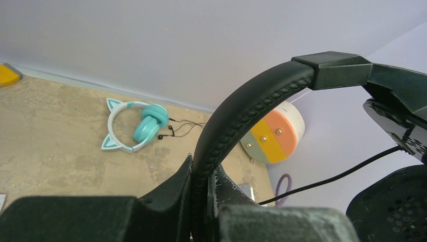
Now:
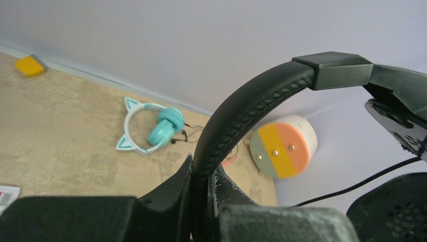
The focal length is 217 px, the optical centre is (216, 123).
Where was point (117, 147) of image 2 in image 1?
[102, 147]
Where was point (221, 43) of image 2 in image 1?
[194, 34]
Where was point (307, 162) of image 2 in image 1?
[295, 145]
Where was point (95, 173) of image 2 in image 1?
[82, 174]
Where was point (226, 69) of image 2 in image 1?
[204, 60]
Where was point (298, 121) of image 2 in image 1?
[283, 106]
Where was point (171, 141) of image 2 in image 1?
[158, 137]
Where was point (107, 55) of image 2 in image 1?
[82, 57]
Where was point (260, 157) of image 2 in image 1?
[249, 145]
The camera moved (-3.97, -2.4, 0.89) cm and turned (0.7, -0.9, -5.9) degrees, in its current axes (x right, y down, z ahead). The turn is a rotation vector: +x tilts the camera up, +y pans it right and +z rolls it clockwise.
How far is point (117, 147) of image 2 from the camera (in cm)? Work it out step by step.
Same point in image 1: (102, 147)
Lens distortion: small
With the camera's turn undone = (102, 147) rotated by (-0.7, 0.9, 5.9) degrees = (104, 138)
Parallax in x = 104 - 117 = -13 px
Pixels from centre = 104 - 216 = -112 px
Depth = (focal length * move right - pixels from centre * move ahead) / parallax = (217 * (-3.97) - (-112) * 0.89) / (-13) = (-861.49 - (-99.68)) / (-13) = -761.81 / (-13) = 58.6 cm
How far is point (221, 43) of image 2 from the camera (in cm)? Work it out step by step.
Same point in image 1: (194, 34)
Lens distortion: small
With the camera's turn undone = (194, 34) rotated by (-0.7, 0.9, 5.9) degrees = (207, 36)
Parallax in x = 207 - 221 = -14 px
Pixels from centre = 207 - 216 = -9 px
Depth = (focal length * move right - pixels from centre * move ahead) / parallax = (217 * (-3.97) - (-9) * 0.89) / (-14) = (-861.49 - (-8.01)) / (-14) = -853.48 / (-14) = 61.0 cm
